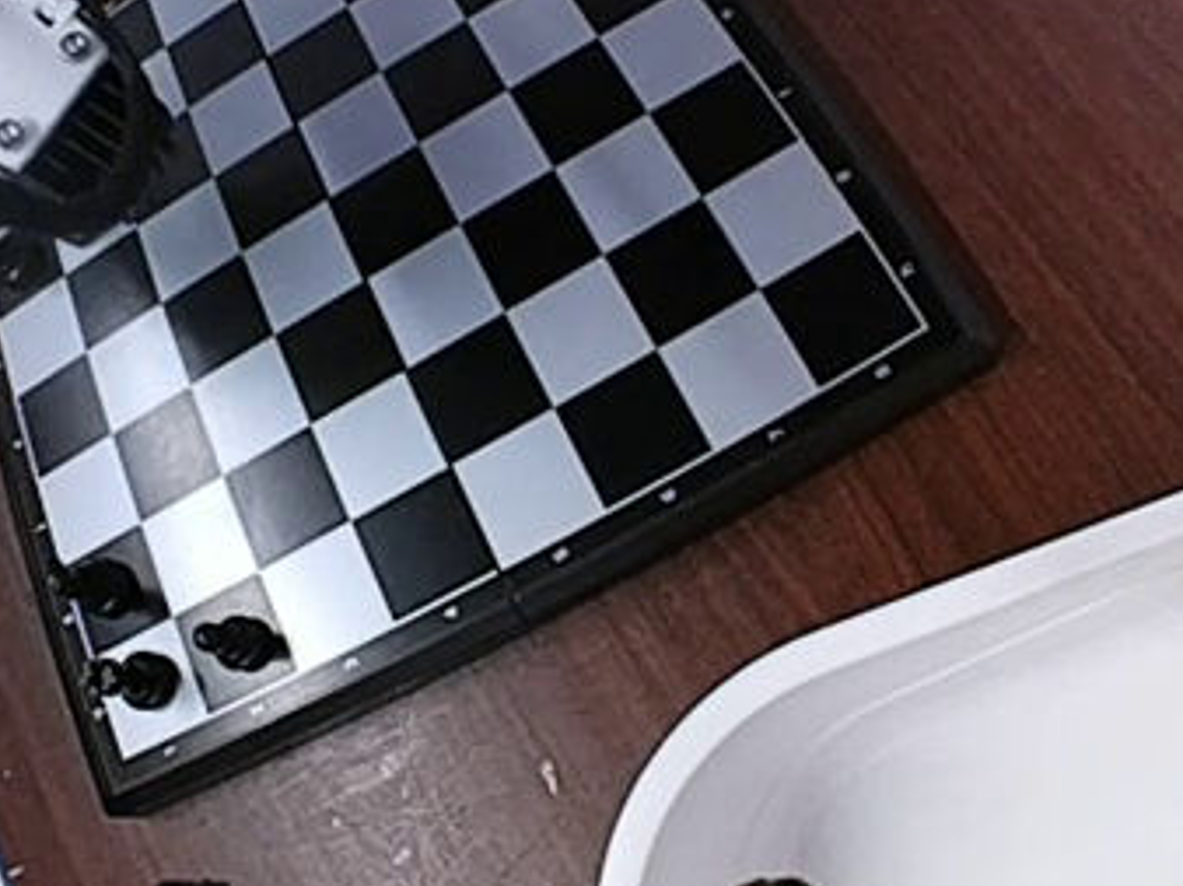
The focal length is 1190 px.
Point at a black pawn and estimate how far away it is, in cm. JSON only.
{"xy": [246, 646], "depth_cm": 31.7}
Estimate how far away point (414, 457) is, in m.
0.324
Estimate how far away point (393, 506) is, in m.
0.321
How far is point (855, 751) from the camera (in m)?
0.247
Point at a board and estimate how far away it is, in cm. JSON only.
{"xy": [509, 271], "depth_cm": 33.3}
